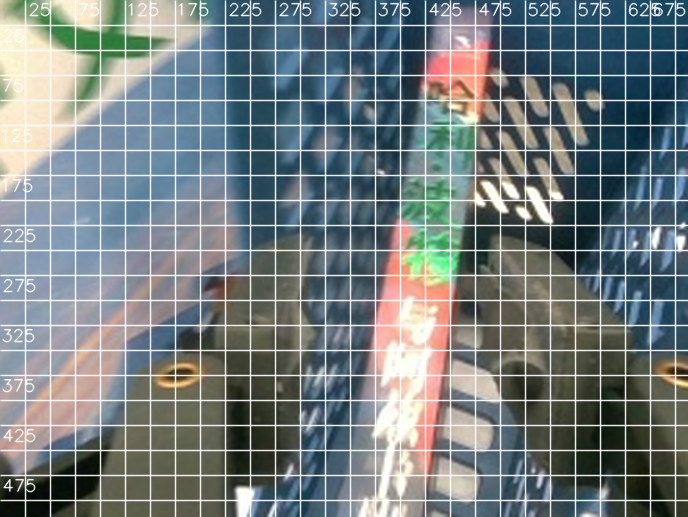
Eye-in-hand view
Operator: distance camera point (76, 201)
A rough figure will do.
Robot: Around 137 mm.
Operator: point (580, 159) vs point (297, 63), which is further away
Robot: Point (580, 159).
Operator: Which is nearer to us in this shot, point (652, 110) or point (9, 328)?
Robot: Point (9, 328).
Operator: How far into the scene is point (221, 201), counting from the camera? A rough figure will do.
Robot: Around 179 mm.
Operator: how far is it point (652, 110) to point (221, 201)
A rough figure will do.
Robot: Around 141 mm.
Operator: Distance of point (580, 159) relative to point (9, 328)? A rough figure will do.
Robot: Around 194 mm.
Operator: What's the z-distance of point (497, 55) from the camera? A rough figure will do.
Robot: Around 185 mm.
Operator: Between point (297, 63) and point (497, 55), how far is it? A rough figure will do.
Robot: Around 100 mm.
